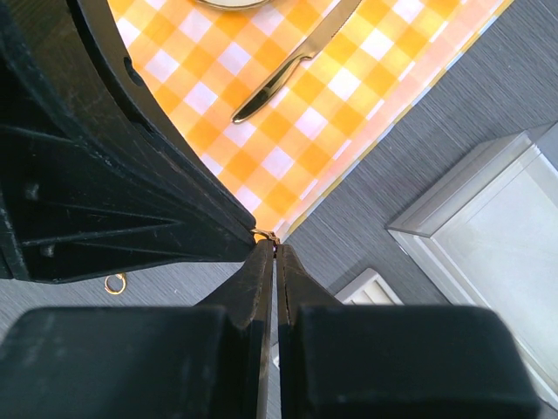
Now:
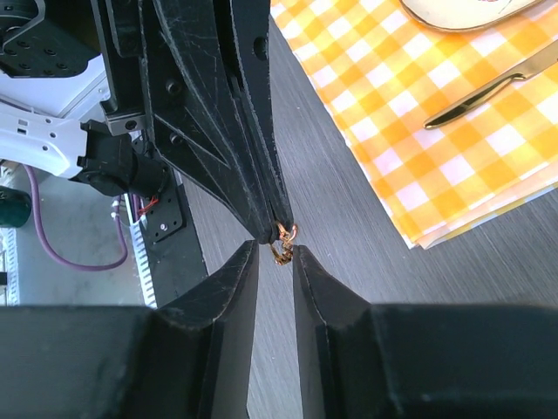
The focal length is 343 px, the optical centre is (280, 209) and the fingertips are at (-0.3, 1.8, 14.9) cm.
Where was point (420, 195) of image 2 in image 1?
[252, 198]
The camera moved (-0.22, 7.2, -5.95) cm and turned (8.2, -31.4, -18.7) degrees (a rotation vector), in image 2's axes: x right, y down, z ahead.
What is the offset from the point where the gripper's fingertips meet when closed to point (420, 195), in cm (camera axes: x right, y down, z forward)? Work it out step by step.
In image 1: (252, 198)
Lens distortion: small
With the camera's turn undone = (252, 198) rotated by (-8.2, 31.4, 18.7) degrees = (447, 274)
Shift in y = 274 - 195 = 79 px
Pixels from centre = 274 - 209 = 65 px
Depth = (focal length × move down - pixels from centre × move ahead) / shift = (343 × 7.2 - 65 × (-5.95)) / 79 = (2469.6 - (-386.75)) / 79 = 2856.35 / 79 = 36.2 cm
Right of the camera = (x - centre x) × depth / focal length = (420 - 280) × 36.2 / 343 = 14.8 cm
Down from the camera = (y - centre y) × depth / focal length = (195 - 209) × 36.2 / 343 = -1.5 cm
From the fingertips = (right, down, depth) - fingertips = (14.8, -1.5, 36.2) - (-0.3, 1.8, 14.9) = (15.1, -3.3, 21.3) cm
Would closing now pinch that exact spot? no
